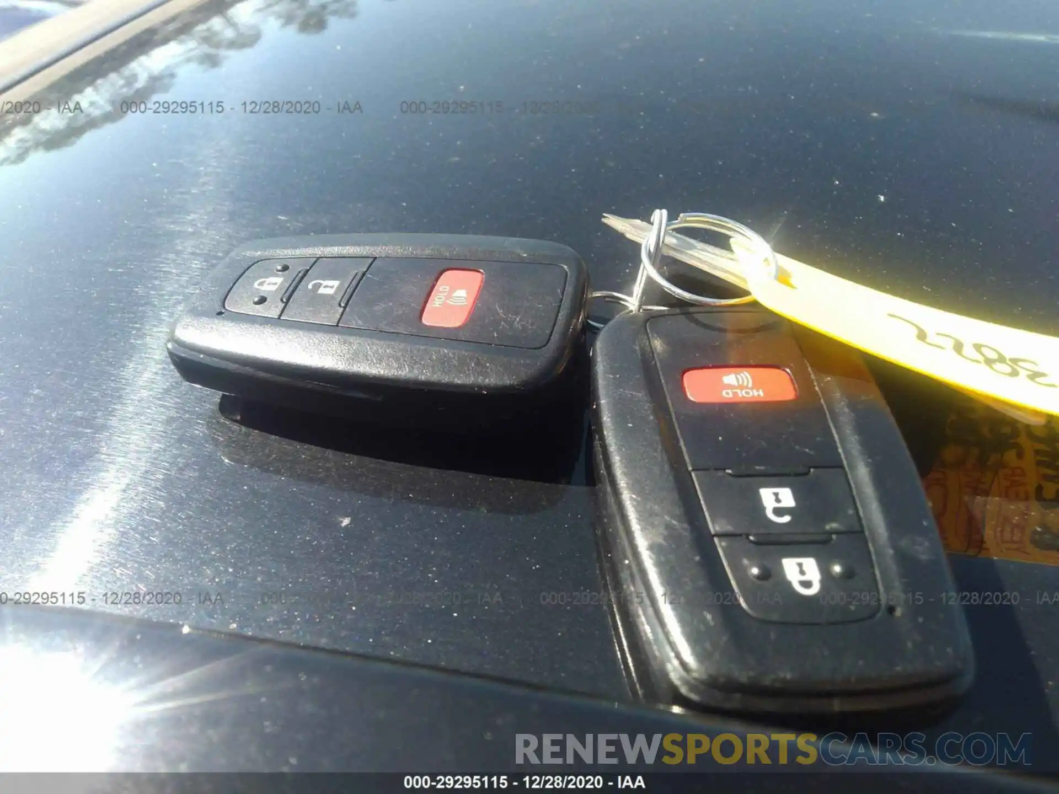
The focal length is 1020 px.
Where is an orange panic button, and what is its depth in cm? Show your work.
Position in the image: (739, 384)
Edge pixels: (684, 384), (793, 384)
Apparent size = 793 − 684 = 109 px
Actual size ≈ 1.6 cm
Depth = focal length × actual size ÷ apparent size = 1020 × 1.6 ÷ 109 = 15.0 cm
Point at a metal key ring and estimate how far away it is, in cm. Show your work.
Position in the image: (654, 258)
Edge pixels: (591, 294), (758, 235)
Apparent size = √((758 − 591)² + (294 − 235)²) = 177 px
Actual size ≈ 3.0 cm
Depth = focal length × actual size ÷ apparent size = 1020 × 3.0 ÷ 177 = 17.3 cm
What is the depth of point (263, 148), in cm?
22.2
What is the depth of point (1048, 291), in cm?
17.9
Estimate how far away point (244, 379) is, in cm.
15.8
